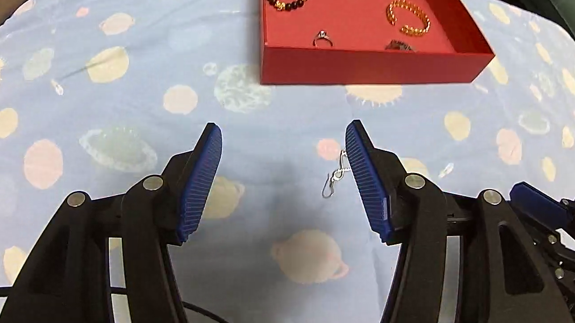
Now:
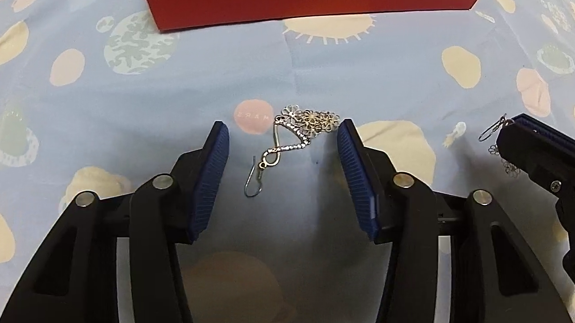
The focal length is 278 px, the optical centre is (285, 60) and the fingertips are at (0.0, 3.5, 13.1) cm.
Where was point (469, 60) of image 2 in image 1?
[463, 121]
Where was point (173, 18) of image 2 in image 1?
[274, 77]
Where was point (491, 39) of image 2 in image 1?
[482, 106]
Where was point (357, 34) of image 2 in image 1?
[392, 100]
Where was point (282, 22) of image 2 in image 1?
[345, 87]
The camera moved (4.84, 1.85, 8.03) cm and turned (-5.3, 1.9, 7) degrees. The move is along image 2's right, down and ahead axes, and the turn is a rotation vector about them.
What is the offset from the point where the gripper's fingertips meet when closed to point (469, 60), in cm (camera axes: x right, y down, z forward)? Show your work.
Match in image 1: (463, 121)
Lens distortion: too large to triangulate
Depth by eye ≈ 16.2 cm
Right of the camera ≈ 12.9 cm
Down from the camera ≈ 0.0 cm
Offset = (right, down, depth) - fingertips = (12.9, 0.0, 16.2) - (0.0, 3.5, 13.1) = (12.9, -3.5, 3.1) cm
Would closing now pinch that exact spot? no
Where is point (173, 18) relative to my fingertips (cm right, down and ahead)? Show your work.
Match in image 1: (274, 77)
Lens distortion: too large to triangulate
Depth by eye ≈ 14.8 cm
Right of the camera ≈ -6.3 cm
Down from the camera ≈ -2.4 cm
Offset = (right, down, depth) - fingertips = (-6.3, -2.4, 14.8) - (0.0, 3.5, 13.1) = (-6.3, -5.9, 1.7) cm
Would closing now pinch that exact spot? no
